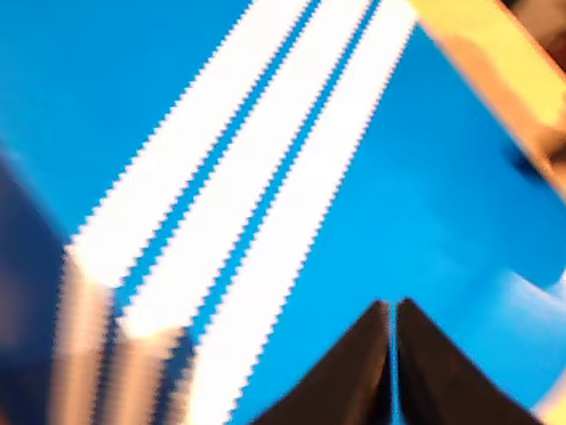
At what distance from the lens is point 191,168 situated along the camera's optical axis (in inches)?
9.77

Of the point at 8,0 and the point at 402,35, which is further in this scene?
the point at 402,35

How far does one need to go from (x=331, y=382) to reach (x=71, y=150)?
152 mm

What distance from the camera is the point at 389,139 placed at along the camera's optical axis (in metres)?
0.307

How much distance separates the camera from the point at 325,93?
0.982ft

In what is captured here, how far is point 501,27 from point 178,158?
50.1 centimetres

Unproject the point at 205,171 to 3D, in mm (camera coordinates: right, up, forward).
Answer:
(-26, 14, 250)

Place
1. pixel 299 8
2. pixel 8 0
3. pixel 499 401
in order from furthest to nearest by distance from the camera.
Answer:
pixel 299 8, pixel 8 0, pixel 499 401

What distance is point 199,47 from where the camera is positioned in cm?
27.5

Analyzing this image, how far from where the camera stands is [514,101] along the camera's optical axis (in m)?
0.599

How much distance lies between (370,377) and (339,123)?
20.3 centimetres

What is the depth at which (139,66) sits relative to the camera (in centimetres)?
25.7

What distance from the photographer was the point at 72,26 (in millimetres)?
252

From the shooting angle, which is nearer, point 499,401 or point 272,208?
point 499,401

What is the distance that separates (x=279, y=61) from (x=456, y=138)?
0.095 metres

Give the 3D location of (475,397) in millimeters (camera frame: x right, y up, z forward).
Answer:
(25, -24, 93)

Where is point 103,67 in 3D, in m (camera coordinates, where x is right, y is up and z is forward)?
(-0.059, 0.049, 0.249)

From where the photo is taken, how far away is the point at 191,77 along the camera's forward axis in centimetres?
26.6

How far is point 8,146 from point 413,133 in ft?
0.551

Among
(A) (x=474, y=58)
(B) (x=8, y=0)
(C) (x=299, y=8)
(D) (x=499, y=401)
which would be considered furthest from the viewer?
(A) (x=474, y=58)

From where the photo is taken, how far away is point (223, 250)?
24.1 cm

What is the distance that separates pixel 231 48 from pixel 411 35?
0.111m

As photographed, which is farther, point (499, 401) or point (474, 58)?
point (474, 58)
